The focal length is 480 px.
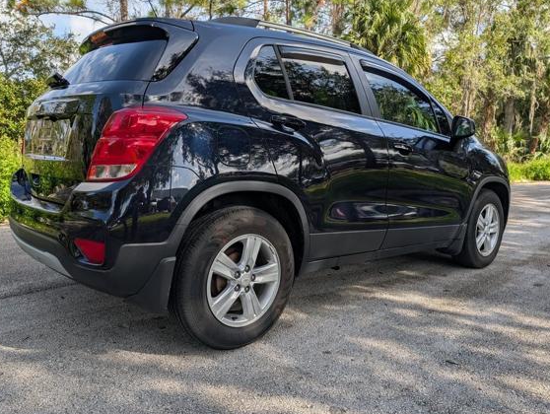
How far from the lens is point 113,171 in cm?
233

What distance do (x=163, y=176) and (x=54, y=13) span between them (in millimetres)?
11639

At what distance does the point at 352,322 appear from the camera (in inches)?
126

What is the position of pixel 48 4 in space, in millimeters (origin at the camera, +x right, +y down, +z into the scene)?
(-5479, -4905, 11385)

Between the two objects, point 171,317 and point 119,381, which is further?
point 171,317

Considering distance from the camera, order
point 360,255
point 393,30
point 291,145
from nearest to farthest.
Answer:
point 291,145
point 360,255
point 393,30

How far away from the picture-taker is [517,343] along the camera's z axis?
9.67 ft

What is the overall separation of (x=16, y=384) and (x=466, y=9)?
23.9 metres

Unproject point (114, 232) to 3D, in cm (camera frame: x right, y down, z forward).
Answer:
(-78, 12, 230)

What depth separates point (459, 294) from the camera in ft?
12.7

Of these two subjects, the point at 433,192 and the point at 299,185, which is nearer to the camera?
the point at 299,185

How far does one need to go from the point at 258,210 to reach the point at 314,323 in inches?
36.2

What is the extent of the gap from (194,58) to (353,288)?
7.46 feet

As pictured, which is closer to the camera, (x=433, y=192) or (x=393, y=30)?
(x=433, y=192)

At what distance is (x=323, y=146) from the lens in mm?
3003

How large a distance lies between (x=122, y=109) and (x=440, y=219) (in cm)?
275

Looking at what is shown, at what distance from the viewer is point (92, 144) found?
242 centimetres

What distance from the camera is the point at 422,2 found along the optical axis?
18.7 meters

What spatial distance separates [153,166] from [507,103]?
108 feet

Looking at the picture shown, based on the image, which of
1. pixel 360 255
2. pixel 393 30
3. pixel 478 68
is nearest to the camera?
pixel 360 255

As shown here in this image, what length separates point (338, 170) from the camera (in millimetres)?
3081

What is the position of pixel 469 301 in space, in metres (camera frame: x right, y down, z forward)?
(1.50, 0.73, 3.70)

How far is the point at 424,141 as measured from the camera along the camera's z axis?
3.81 metres
